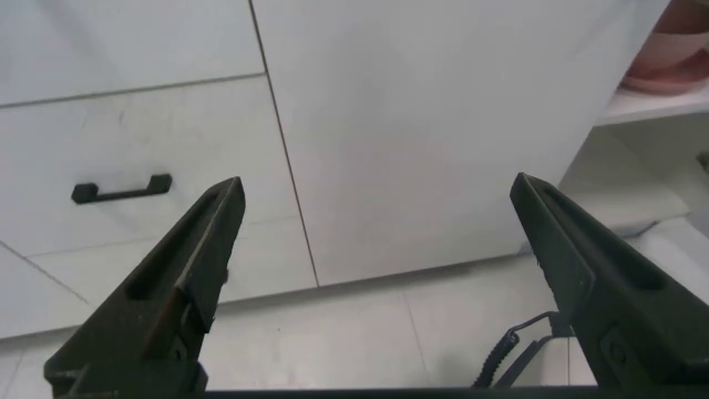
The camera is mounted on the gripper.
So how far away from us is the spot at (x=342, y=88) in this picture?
34.1 cm
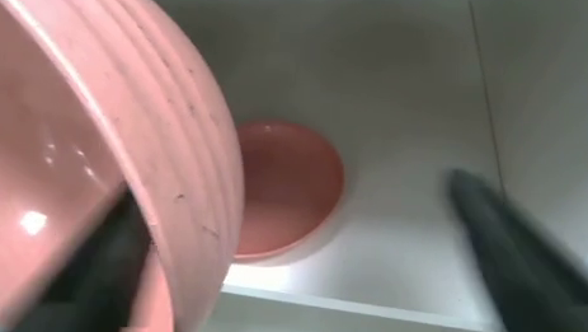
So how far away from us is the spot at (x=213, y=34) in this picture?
64.8 cm
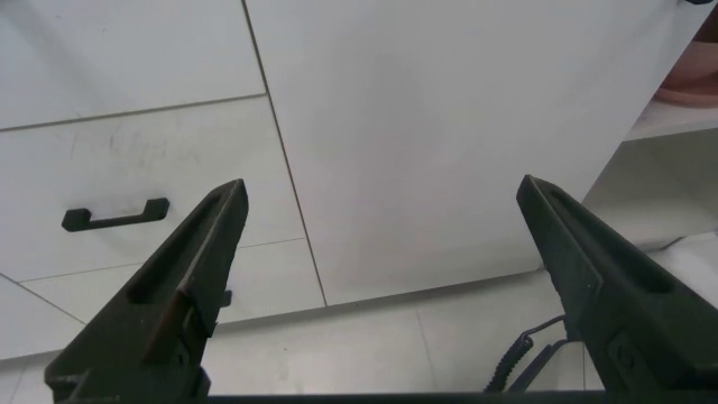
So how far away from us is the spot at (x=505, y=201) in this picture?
48.0 cm
